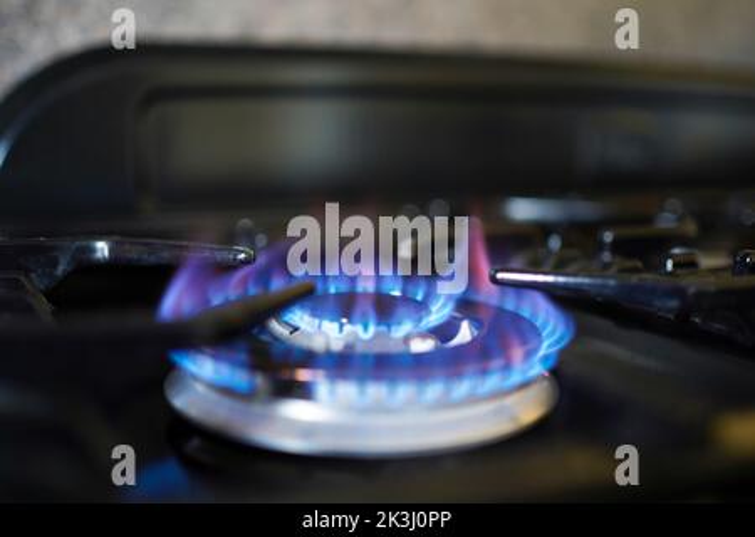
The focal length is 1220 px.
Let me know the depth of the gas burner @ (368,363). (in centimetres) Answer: around 40.8 centimetres
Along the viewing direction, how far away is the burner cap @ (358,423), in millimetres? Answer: around 387 millimetres
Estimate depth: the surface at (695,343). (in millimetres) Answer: around 495 millimetres
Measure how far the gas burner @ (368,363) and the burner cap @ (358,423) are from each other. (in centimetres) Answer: around 2.8 centimetres
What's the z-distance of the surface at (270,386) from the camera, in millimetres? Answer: around 397 millimetres
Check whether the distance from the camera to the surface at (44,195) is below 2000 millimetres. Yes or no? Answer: yes
